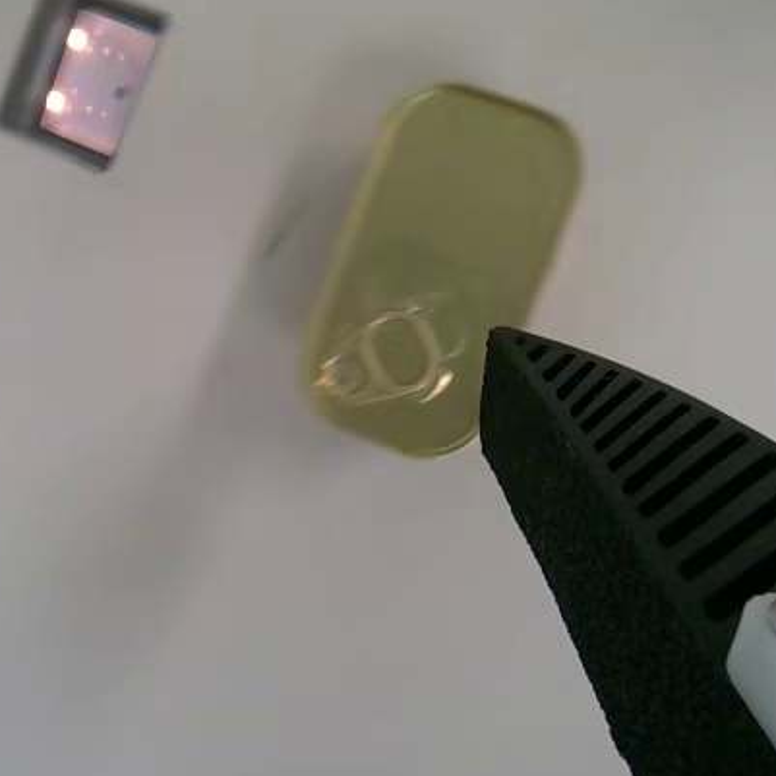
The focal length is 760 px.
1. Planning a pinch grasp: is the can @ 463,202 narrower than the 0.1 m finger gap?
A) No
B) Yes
B
